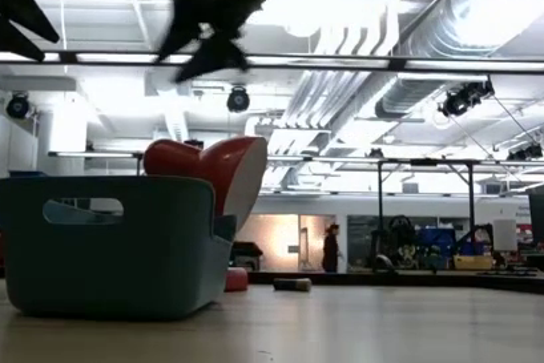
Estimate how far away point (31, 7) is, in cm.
49.7
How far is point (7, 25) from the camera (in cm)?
53.7
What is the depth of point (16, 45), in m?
0.537
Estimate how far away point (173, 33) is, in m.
0.510
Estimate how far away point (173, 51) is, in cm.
51.6
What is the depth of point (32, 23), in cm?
49.5
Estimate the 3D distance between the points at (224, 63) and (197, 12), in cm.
8.8
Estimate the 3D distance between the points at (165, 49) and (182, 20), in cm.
3.9
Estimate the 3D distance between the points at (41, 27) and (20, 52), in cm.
5.7
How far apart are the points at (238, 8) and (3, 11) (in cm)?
26.2
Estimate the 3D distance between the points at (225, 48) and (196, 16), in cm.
9.1
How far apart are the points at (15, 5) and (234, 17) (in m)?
0.247
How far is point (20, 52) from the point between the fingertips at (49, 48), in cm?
3.7
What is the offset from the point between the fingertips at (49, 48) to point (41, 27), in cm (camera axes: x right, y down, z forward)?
0.4, -1.1, -3.6
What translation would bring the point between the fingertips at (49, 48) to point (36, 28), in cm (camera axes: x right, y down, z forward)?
0.0, -0.7, -4.1
